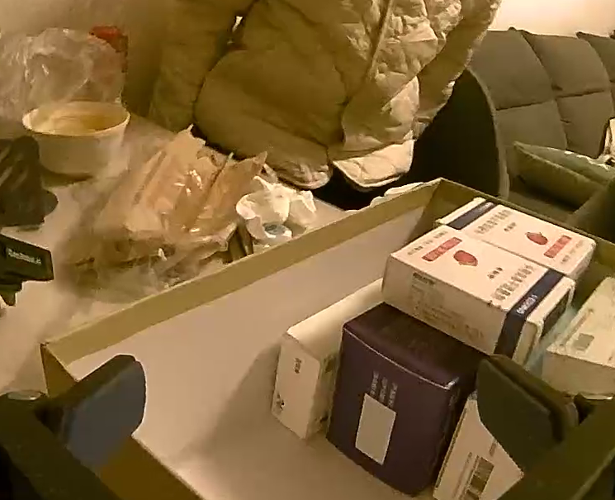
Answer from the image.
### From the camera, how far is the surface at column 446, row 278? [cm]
About 30.5 centimeters.

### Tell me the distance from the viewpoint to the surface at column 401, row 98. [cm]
About 79.1 centimeters.

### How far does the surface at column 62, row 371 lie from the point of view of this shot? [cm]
About 21.4 centimeters.

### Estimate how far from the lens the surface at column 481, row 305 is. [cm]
Roughly 29.3 centimeters from the viewpoint.

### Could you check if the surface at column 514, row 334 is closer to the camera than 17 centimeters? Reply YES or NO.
NO

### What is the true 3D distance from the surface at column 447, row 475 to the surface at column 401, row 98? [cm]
Straight line: 58.5 centimeters.

